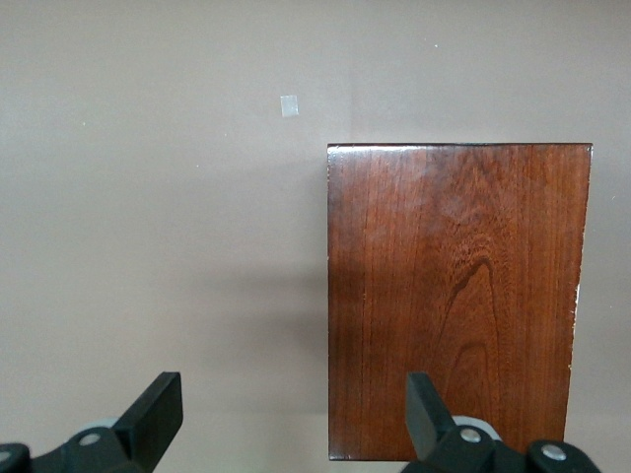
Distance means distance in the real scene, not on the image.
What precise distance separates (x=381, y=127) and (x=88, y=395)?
65.4cm

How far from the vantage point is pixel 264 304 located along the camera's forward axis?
0.613 m

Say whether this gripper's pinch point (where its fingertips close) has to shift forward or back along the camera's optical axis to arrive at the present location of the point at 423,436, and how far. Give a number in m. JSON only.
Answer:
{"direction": "back", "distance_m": 0.040}

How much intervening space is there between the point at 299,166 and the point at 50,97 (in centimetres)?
39.1

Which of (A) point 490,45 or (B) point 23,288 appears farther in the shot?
(B) point 23,288

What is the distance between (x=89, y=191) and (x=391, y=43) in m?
0.512

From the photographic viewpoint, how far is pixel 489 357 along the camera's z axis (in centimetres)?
39.9

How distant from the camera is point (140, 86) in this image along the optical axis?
0.568 metres

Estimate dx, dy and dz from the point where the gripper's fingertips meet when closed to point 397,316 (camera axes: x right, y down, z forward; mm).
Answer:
(92, 16, 230)

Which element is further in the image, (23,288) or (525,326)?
(23,288)

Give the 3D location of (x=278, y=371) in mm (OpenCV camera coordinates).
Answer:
(-66, 216, 628)

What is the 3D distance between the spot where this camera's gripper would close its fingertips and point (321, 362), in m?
0.479

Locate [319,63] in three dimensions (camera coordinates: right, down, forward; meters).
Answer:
(0.002, -0.260, 0.558)

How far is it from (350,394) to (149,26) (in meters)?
0.576

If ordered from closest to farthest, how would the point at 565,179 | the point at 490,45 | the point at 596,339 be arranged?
the point at 565,179
the point at 490,45
the point at 596,339

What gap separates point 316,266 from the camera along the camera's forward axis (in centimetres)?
60.2

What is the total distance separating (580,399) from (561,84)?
1.641 ft

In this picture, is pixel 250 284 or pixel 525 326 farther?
pixel 250 284

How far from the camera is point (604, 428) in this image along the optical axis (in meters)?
0.628

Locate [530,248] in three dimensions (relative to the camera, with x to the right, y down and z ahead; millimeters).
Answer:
(213, 8, 380)

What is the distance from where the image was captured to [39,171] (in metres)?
0.591

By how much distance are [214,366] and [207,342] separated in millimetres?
42

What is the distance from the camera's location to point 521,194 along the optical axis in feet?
1.225

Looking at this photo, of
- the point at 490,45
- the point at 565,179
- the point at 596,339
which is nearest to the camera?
the point at 565,179

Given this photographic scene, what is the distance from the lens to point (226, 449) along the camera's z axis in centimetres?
65.2

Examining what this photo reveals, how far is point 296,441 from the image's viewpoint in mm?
647

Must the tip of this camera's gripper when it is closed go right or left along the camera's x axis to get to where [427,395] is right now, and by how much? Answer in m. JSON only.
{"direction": "right", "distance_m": 0.047}
